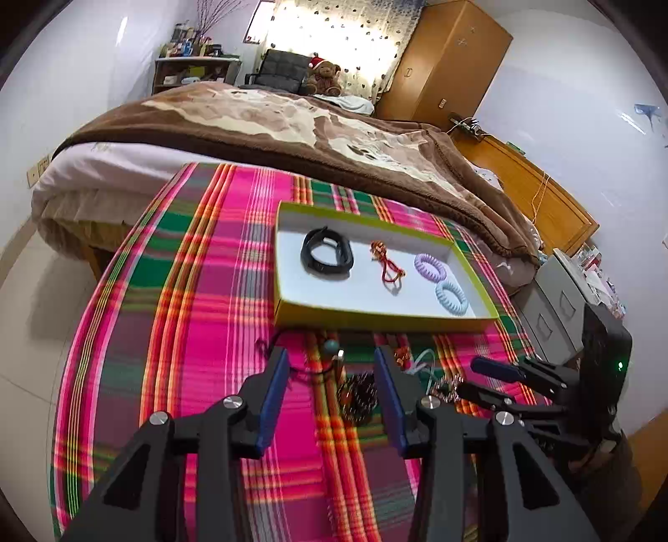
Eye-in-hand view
viewer distance to the surface at <357, 124> (cm) ... 133
distance from the surface at <347, 79> to the surface at <375, 444> (cm) ... 280
lens-to-surface at <375, 444> distance (cm) ... 17
distance from the surface at <269, 156> to the surface at <378, 267> (cm) ... 36
measured depth of the surface at <269, 156> (cm) ... 48
distance camera to the surface at <492, 394> (cm) ... 17
estimated depth of the surface at <378, 267> (cm) ... 31
